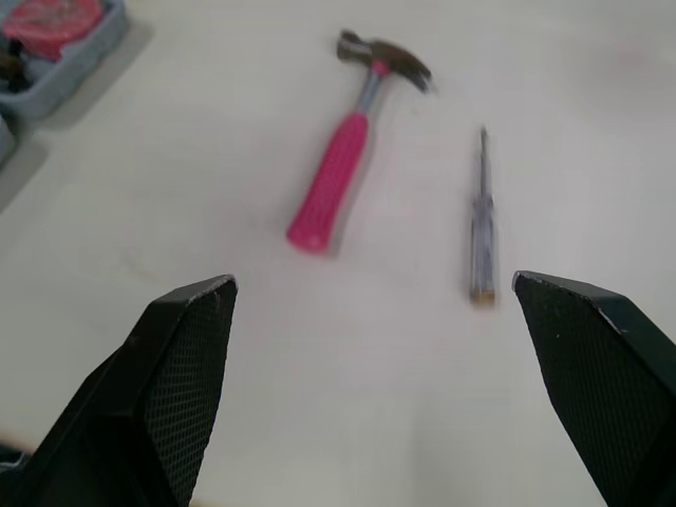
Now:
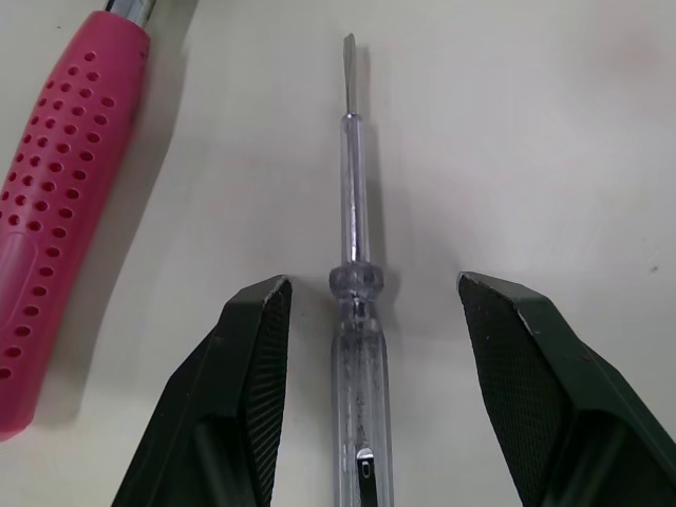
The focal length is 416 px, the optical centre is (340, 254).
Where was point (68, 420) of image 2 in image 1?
[333, 258]
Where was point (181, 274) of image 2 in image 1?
[380, 208]
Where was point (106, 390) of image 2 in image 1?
[350, 248]
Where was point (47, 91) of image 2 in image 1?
[334, 136]
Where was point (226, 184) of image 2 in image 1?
[397, 178]
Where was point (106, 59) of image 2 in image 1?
[356, 128]
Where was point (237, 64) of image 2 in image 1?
[399, 138]
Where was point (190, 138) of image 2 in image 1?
[382, 161]
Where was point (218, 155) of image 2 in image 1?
[393, 168]
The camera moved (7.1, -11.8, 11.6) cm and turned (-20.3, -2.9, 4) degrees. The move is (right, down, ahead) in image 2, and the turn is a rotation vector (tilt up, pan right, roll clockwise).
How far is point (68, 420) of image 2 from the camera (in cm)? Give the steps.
Match in image 1: (333, 258)
Lens distortion: small
Without the rotation = (333, 258) rotated by (20.3, 2.9, -4) degrees = (349, 104)
Disparity in y = 104 − 420 = -316 px
Pixels from centre = 104 − 254 = -150 px
Depth = (focal length × move down − pixels from centre × move ahead) / disparity = (416 × (-11.8) − (-150) × 11.6) / (-316) = (-4908.8 − (-1740)) / (-316) = -3168.8 / (-316) = 10.0 cm
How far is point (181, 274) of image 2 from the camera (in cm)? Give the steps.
Match in image 1: (380, 208)
Lens distortion: small
Without the rotation = (380, 208) rotated by (20.3, 2.9, -4) degrees = (398, 41)
Disparity in y = 41 − 274 = -233 px
Pixels from centre = 41 − 254 = -213 px
Depth = (focal length × move down − pixels from centre × move ahead) / disparity = (416 × (-11.8) − (-213) × 11.6) / (-233) = (-4908.8 − (-2470.8)) / (-233) = -2438 / (-233) = 10.5 cm
